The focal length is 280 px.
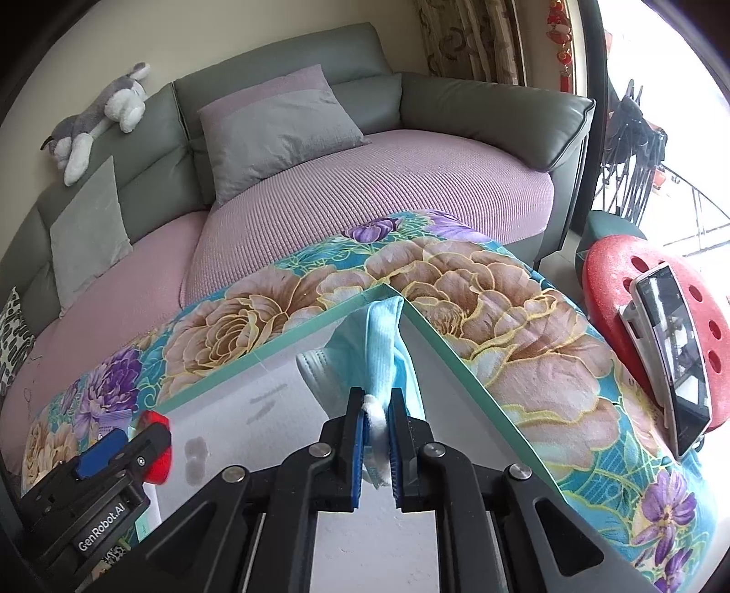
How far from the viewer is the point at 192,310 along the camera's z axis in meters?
0.32

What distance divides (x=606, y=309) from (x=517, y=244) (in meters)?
0.39

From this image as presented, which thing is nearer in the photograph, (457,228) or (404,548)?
(404,548)

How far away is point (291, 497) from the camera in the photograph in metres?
0.06

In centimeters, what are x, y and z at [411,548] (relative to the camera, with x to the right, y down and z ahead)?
(2.5, 13.5, 12.6)

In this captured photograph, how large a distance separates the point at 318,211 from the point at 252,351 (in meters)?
0.29

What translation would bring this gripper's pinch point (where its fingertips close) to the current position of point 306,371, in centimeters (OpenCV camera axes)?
(-3.4, -1.2, 1.1)

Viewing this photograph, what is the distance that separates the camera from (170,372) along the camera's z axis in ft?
0.84

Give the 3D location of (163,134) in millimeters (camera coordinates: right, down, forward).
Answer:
(-698, -636, 588)

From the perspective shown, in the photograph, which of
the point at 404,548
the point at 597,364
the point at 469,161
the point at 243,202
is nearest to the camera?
the point at 404,548

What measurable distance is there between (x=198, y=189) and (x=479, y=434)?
37.79 inches

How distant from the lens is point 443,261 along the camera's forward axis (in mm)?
273

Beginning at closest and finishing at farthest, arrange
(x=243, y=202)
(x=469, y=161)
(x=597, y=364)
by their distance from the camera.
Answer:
1. (x=597, y=364)
2. (x=469, y=161)
3. (x=243, y=202)

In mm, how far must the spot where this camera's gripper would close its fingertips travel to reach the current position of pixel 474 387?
71

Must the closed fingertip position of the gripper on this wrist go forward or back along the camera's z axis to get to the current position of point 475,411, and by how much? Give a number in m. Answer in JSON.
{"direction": "forward", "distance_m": 0.036}

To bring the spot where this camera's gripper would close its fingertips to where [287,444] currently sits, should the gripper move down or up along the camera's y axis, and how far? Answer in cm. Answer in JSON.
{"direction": "down", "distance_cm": 5.3}

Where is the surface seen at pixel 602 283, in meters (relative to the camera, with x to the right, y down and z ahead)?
(0.258, -0.043, 0.230)

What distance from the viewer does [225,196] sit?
0.57 meters

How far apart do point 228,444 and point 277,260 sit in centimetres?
24.3

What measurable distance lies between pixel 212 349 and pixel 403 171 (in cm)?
42.7

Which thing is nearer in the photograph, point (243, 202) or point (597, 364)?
point (597, 364)

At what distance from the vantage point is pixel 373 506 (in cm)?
14.8

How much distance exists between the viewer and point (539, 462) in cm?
11.9

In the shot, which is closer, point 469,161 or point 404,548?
point 404,548

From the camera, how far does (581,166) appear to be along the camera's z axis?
0.49 metres

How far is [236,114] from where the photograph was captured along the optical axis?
1.722ft

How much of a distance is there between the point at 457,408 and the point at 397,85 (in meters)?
1.06
